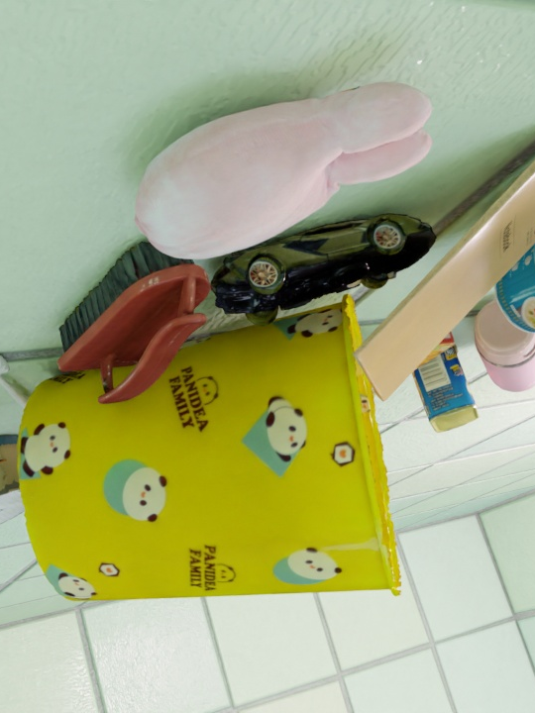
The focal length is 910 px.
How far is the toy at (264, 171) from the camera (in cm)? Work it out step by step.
Edge pixels: (137, 227), (427, 98)
Real span parallel to the image plane ≈ 16.5 cm
Span in pixels = √((427 − 137)² + (227 − 98)²) = 317 px
Distance = focal length × real span / span in pixels = 910 × 16.5 / 317 = 47.4 cm
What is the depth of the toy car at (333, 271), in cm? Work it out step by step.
Edge pixels: (215, 299), (434, 231)
Real span parallel to the image plane ≈ 15.7 cm
Span in pixels = √((434 − 215)² + (299 − 231)²) = 229 px
Distance = focal length × real span / span in pixels = 910 × 15.7 / 229 = 62.4 cm
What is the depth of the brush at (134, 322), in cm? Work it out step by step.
Edge pixels: (205, 273), (99, 401)
Real span parallel to the image plane ≈ 11.0 cm
Span in pixels = √((205 − 99)² + (401 − 273)²) = 166 px
Distance = focal length × real span / span in pixels = 910 × 11.0 / 166 = 60.3 cm
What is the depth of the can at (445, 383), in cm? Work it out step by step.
Edge pixels: (442, 340), (469, 422)
Real span parallel to the image plane ≈ 9.5 cm
Span in pixels = √((469 − 442)² + (422 − 340)²) = 86 px
Distance = focal length × real span / span in pixels = 910 × 9.5 / 86 = 100.5 cm
